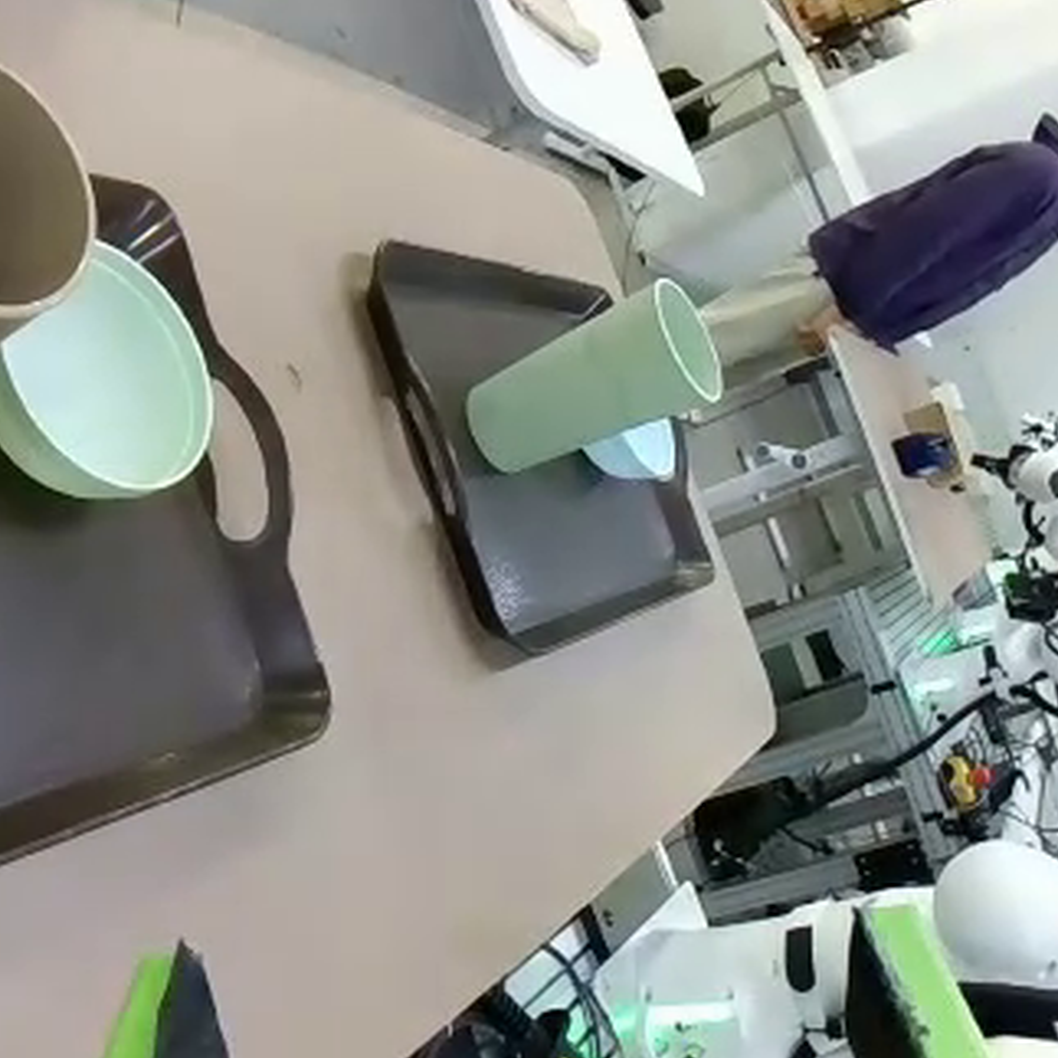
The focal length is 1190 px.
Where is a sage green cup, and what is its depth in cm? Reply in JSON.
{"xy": [637, 361], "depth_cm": 73.4}
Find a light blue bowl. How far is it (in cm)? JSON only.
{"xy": [90, 394], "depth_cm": 46.8}
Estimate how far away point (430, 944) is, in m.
0.592
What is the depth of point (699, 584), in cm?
104.1
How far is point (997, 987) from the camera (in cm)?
82.5
